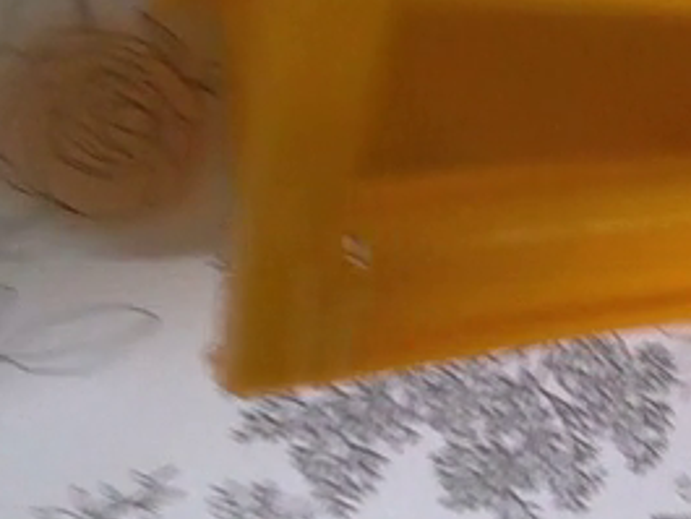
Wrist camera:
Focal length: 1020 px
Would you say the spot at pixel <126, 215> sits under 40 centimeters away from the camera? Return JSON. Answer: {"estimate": true}
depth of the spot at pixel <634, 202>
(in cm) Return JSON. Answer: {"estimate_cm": 12.4}
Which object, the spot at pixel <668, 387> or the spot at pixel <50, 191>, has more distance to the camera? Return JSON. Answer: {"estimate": "spot at pixel <668, 387>"}
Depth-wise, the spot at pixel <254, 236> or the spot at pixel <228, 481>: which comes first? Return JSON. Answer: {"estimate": "spot at pixel <254, 236>"}
